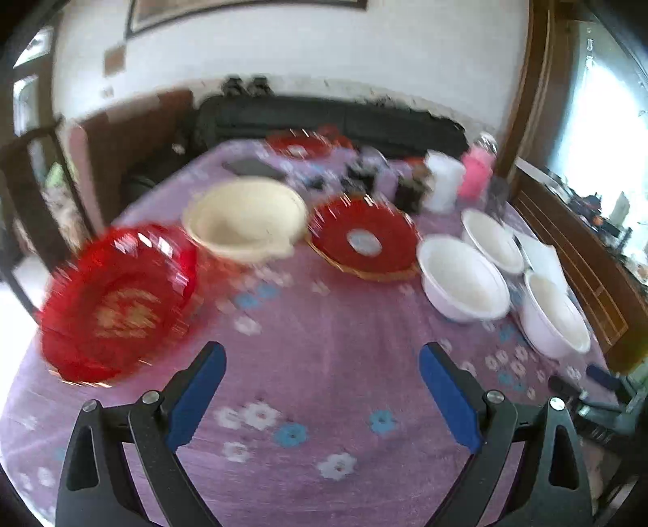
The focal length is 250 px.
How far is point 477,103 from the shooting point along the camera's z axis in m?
1.226

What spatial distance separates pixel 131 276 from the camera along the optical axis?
22.6cm

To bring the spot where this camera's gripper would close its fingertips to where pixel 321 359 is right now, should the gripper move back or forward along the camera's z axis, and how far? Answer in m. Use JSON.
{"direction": "forward", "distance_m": 0.079}

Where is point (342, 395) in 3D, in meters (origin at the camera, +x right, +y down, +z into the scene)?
(0.016, 0.101, 0.187)

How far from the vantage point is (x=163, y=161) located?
110.1cm

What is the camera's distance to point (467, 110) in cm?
128.2

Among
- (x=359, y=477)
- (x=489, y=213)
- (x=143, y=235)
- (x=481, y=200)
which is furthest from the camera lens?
(x=481, y=200)

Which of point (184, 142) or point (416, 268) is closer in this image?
point (416, 268)

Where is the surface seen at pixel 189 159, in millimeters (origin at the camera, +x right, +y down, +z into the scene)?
(-784, -665, 1205)

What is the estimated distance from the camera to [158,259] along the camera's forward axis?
0.241 metres

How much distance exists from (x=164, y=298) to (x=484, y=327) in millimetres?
371

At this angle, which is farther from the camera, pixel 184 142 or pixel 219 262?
pixel 184 142

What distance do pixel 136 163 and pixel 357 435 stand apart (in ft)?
5.109

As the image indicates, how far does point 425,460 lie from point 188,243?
299mm

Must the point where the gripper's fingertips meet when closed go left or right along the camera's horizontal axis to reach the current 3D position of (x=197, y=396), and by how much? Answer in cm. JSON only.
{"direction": "left", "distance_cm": 4.6}

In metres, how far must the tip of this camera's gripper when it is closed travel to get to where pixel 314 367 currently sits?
0.087

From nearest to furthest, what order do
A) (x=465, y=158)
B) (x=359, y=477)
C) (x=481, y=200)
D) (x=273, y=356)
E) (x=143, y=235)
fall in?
(x=359, y=477) → (x=273, y=356) → (x=143, y=235) → (x=465, y=158) → (x=481, y=200)

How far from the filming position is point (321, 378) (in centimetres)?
19.7

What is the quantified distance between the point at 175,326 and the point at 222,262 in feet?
0.332

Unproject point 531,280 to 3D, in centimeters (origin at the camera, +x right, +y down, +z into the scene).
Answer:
(29.6, 1.2, 26.3)

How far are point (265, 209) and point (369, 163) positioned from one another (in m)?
0.226

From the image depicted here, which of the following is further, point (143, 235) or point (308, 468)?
point (143, 235)

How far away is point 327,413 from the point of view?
174 millimetres

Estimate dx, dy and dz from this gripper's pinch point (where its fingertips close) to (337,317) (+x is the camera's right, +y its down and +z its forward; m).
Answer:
(0.015, 0.010, 0.116)

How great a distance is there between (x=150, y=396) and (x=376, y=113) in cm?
160.6

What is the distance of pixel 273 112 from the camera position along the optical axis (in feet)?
4.096

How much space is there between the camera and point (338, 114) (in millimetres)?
1266
